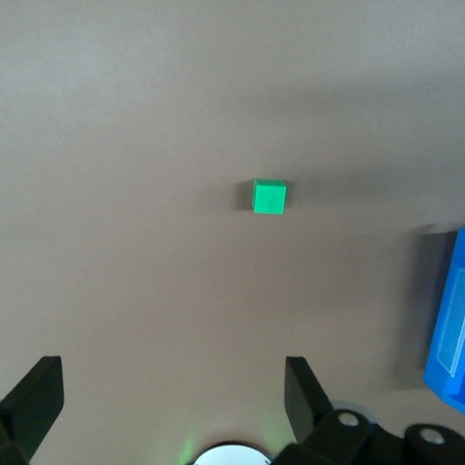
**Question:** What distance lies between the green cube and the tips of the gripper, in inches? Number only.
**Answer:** 13.0

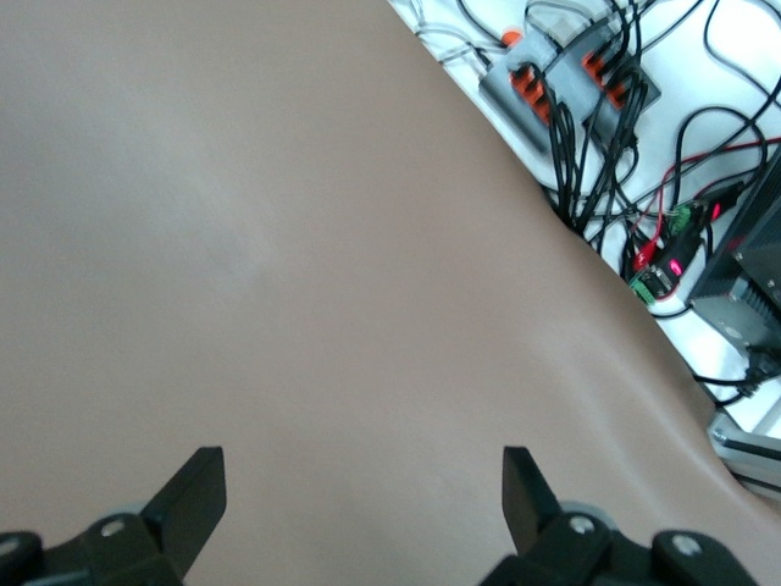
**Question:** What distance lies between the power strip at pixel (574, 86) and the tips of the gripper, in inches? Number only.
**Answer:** 17.5

